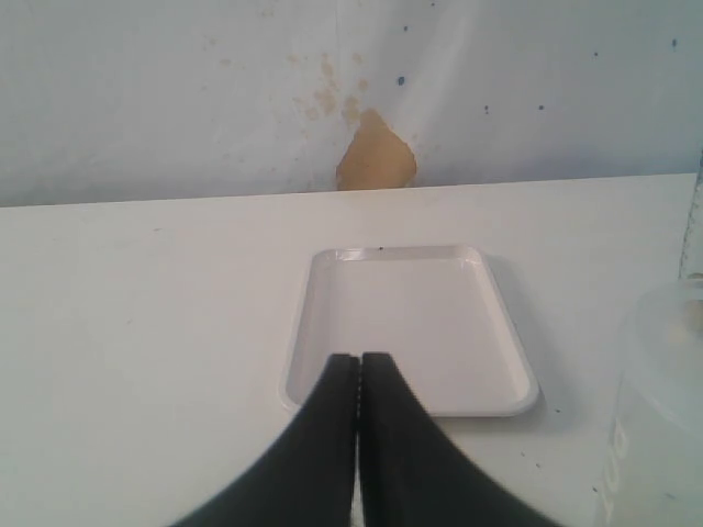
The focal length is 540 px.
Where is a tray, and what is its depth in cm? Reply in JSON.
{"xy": [425, 306], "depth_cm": 47.5}
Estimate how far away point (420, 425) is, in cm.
8.5
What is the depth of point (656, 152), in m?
0.723
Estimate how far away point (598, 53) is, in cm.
66.6
